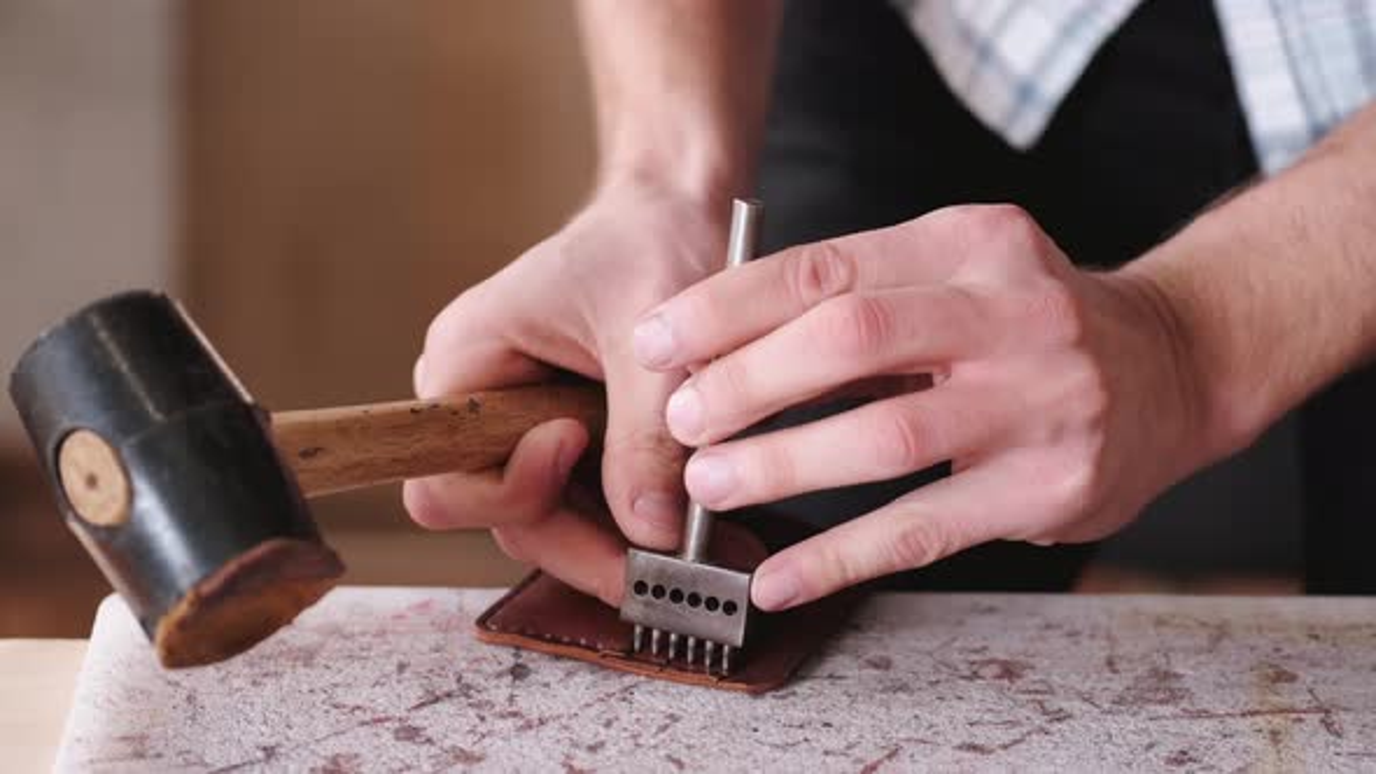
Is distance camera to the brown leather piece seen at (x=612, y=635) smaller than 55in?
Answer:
Yes
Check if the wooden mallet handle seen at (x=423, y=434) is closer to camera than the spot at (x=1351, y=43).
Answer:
Yes
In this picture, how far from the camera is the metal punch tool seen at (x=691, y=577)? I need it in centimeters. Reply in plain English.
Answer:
The metal punch tool seen at (x=691, y=577) sits 66.8cm from the camera.
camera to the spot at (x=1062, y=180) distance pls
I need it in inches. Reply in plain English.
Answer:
Relative to the camera, the spot at (x=1062, y=180) sits at a depth of 34.6in.
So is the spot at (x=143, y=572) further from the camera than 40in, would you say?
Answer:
No
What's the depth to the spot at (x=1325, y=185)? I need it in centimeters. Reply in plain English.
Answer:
From the viewpoint of this photo, the spot at (x=1325, y=185) is 70.3cm away.
